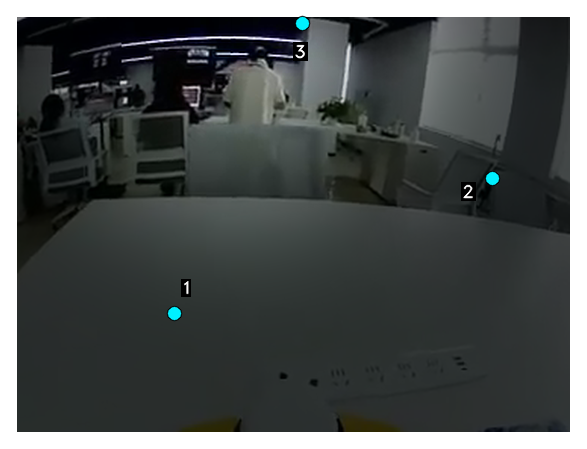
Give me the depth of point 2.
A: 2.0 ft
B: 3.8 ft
B
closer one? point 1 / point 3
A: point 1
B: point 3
A
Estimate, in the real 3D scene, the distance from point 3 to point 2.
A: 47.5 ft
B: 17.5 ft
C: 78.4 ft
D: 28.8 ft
B
